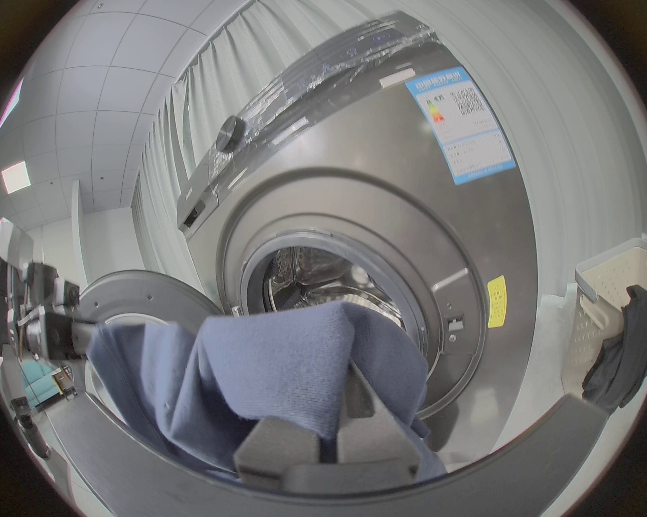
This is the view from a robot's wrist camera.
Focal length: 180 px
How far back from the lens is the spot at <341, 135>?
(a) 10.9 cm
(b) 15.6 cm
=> b
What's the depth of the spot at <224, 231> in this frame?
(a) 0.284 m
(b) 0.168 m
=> a
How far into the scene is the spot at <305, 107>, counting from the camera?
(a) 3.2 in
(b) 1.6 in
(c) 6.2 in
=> c
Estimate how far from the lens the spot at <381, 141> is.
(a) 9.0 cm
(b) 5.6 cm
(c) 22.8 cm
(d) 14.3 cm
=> d
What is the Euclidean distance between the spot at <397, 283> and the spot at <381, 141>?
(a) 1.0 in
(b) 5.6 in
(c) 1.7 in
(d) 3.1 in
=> b
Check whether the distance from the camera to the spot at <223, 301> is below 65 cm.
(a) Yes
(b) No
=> a
